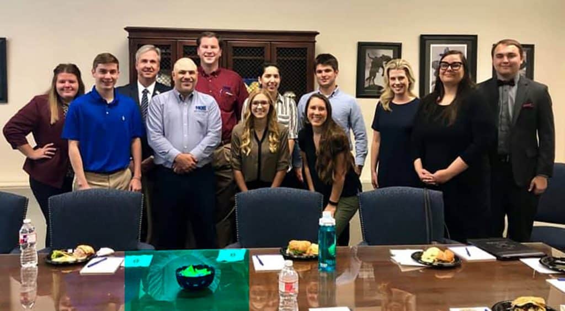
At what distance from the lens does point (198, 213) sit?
3354mm

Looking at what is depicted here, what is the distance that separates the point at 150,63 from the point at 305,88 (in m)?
1.71

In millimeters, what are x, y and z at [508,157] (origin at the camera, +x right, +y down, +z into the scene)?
(1394, 12, 3258)

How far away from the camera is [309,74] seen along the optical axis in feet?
15.8

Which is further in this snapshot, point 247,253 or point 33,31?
point 33,31

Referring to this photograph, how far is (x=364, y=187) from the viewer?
5414 mm

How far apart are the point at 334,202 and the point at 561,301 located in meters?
1.72

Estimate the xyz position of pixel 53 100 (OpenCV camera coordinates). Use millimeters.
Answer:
(-1464, -355, 3381)

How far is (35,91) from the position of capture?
16.3 ft

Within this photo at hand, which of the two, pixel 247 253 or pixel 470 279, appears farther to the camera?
pixel 247 253

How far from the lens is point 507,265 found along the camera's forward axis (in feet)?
6.48

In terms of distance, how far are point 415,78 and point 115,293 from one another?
4354 millimetres

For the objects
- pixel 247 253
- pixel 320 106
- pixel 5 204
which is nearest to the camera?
pixel 247 253

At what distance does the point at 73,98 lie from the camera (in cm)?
342

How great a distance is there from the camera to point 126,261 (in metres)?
2.01

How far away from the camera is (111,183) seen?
3.17m

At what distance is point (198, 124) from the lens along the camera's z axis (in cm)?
333

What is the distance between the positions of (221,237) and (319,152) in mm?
1009

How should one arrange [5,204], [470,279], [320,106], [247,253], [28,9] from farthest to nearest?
[28,9], [320,106], [5,204], [247,253], [470,279]

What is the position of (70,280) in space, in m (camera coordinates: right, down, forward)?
(-0.71, 0.42, 1.77)

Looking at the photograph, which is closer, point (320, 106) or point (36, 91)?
point (320, 106)

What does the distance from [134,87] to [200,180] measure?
2.75ft

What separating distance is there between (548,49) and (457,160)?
3284 mm
